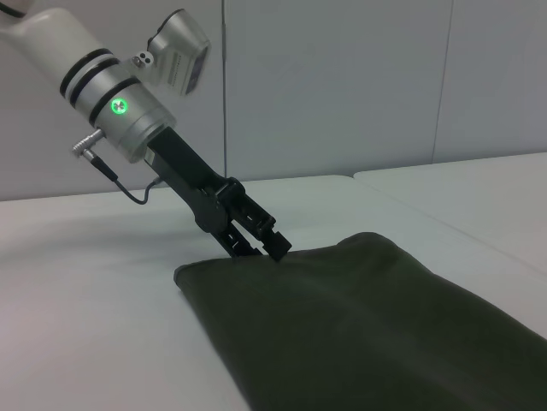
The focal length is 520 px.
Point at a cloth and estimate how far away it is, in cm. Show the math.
Pixel: (346, 325)
Edges: (201, 322), (517, 322)
Apparent span = 517 − 201 = 316 px
Real span ≈ 25.3 cm
Depth = focal length × real span / apparent span = 520 × 25.3 / 316 = 41.6 cm
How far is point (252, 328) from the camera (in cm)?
39.5
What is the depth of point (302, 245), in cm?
57.7
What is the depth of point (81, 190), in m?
0.738
